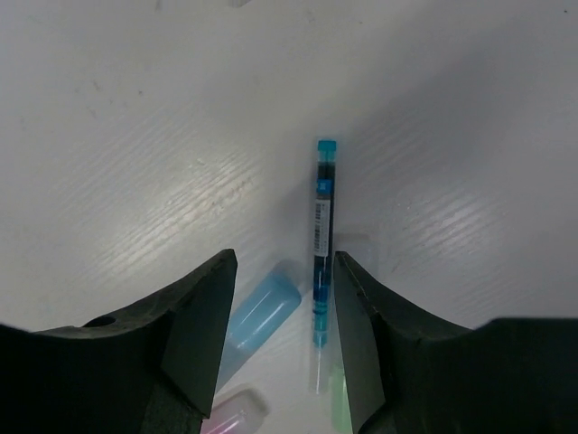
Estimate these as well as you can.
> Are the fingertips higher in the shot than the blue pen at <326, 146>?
No.
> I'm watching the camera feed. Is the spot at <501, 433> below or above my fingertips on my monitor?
Below.
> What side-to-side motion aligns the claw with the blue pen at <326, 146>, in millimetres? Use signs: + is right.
+20
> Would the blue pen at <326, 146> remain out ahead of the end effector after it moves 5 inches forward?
No.
